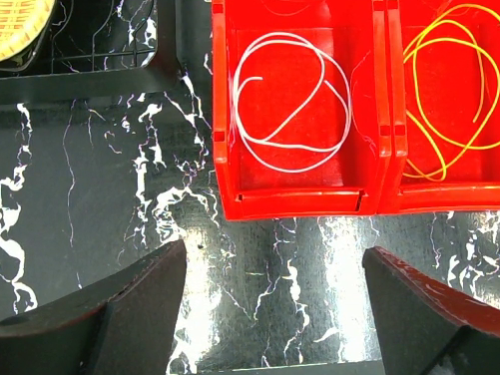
To be level with the red tray at 324,1, the gripper must still advance 233 mm.
In this image, the red tray at 324,1 sits on the gripper's right.
